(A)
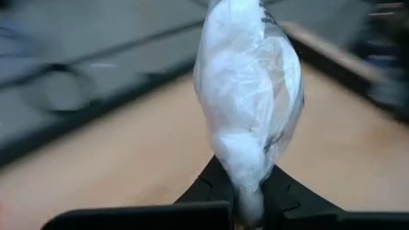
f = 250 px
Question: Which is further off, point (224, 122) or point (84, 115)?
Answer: Point (84, 115) is the farther one.

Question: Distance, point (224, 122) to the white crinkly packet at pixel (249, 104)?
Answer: Roughly 10 millimeters in a straight line.

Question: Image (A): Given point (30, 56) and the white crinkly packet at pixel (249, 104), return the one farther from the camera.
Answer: Point (30, 56), by depth.

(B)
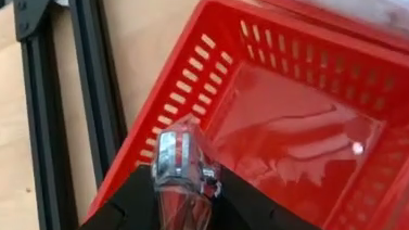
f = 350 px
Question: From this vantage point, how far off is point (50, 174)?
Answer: The camera is 248 millimeters from point (50, 174).

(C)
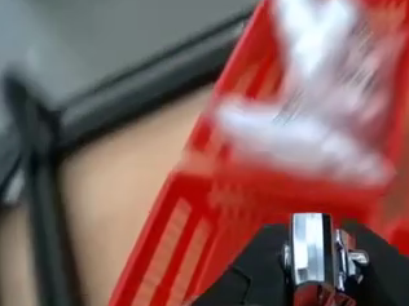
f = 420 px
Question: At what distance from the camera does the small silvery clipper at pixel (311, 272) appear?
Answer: It's about 73 millimeters away.

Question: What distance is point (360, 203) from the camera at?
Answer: Around 186 millimeters.

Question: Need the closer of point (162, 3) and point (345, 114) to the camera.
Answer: Point (345, 114) is in front.

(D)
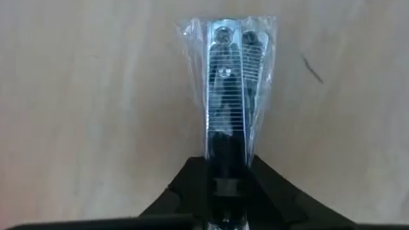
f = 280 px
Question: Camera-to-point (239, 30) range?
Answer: I'd say 91 millimeters.

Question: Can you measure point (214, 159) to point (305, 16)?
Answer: I get 56 millimeters.

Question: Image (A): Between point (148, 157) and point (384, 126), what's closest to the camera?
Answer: Point (148, 157), I think.

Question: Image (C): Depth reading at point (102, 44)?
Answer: Point (102, 44) sits about 1986 millimeters away.

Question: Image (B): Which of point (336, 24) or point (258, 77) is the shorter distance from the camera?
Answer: Point (336, 24) is closer to the camera.

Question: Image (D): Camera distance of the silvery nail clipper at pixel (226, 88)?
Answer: Looks like 93 millimeters.

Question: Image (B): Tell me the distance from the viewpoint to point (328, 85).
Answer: About 197 millimeters from the camera.

